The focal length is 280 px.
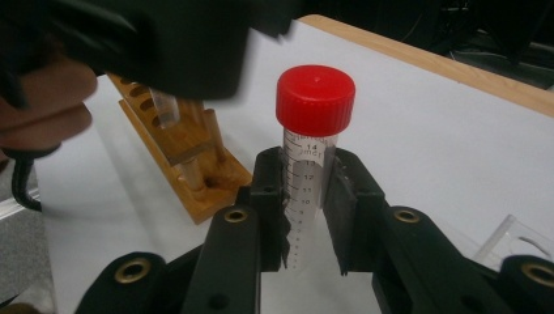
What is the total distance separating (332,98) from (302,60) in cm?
42.8

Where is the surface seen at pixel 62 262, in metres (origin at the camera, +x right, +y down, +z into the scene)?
(-0.181, 0.089, 0.239)

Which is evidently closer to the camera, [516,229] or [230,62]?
[230,62]

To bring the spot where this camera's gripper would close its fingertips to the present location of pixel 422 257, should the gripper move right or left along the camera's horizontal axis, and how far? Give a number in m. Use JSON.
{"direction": "right", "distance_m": 0.020}

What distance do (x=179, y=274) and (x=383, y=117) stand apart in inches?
13.08

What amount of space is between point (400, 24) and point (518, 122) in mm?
1299

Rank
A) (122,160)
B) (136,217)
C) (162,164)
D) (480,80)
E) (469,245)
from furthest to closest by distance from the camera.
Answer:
1. (480,80)
2. (122,160)
3. (162,164)
4. (136,217)
5. (469,245)

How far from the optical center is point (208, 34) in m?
0.067

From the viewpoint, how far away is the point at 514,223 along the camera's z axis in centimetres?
15.8

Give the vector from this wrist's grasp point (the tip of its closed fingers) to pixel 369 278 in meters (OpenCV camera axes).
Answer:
(0.061, 0.083, 0.100)

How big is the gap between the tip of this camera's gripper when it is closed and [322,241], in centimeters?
14.1

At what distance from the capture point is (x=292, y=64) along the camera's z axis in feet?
1.499

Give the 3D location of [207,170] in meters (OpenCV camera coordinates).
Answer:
(-0.068, 0.013, 0.280)

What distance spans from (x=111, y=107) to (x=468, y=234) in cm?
44.8

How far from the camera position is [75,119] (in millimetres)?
134

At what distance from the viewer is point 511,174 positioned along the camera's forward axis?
0.890ft

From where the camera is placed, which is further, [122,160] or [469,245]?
[122,160]

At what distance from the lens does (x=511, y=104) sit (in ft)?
1.139

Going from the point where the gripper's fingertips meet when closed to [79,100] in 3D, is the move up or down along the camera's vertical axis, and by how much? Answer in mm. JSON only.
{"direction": "up", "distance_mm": 34}

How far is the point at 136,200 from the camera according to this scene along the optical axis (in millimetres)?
281

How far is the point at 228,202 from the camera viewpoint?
261 mm

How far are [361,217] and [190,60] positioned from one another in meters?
0.059

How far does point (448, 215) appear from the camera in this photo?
245 millimetres

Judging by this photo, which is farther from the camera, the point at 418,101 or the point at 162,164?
the point at 418,101

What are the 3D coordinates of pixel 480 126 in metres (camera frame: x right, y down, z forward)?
(0.235, -0.036, 0.323)

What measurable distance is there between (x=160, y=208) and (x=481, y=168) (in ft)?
1.044

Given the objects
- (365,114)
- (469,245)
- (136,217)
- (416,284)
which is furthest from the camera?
(365,114)
